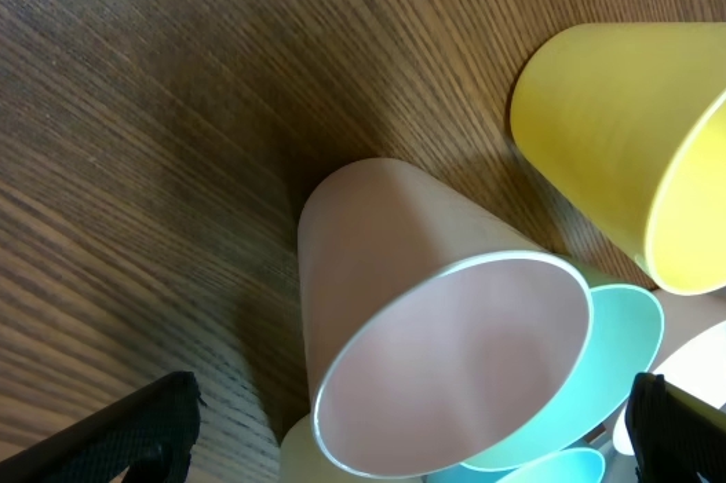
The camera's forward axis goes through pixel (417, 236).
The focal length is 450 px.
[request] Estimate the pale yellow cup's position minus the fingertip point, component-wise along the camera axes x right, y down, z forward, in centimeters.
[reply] (6.1, -6.0, 0.5)
